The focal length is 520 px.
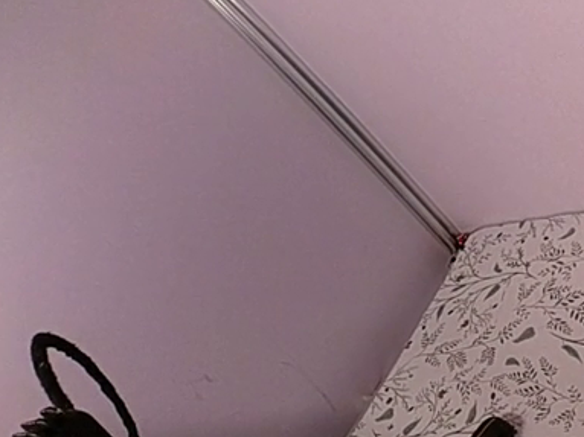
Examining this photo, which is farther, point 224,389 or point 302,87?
point 302,87

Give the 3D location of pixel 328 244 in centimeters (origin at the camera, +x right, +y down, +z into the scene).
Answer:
(5.7, 4.0, 80.6)

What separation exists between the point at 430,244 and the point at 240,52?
461 mm

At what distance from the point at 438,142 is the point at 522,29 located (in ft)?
0.86

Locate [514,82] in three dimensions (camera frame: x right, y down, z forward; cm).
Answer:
(26.5, -16.6, 57.4)

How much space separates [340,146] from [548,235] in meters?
0.36

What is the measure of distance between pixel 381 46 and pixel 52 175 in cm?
47.2

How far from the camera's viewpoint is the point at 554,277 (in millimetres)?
607

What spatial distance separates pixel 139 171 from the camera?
2.280 ft

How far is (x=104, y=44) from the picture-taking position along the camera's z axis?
27.25 inches

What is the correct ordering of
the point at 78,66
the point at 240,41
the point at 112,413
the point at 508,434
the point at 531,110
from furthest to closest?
the point at 240,41, the point at 78,66, the point at 112,413, the point at 531,110, the point at 508,434

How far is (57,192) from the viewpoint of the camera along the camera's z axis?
0.64m

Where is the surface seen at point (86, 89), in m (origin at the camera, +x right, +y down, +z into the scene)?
(-0.289, -0.178, 0.674)

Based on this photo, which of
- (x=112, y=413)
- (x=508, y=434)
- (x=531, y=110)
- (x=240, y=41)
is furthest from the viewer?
(x=240, y=41)

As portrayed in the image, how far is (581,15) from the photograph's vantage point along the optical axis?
0.45 m

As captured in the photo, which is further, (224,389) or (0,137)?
(224,389)

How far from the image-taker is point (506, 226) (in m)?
0.78

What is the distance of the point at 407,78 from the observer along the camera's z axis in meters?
0.69

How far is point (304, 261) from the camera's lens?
784 millimetres

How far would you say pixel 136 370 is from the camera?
2.150 ft

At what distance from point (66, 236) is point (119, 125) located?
168 millimetres

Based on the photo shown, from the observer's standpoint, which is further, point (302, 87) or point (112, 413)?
point (302, 87)

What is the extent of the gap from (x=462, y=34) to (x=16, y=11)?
608 millimetres
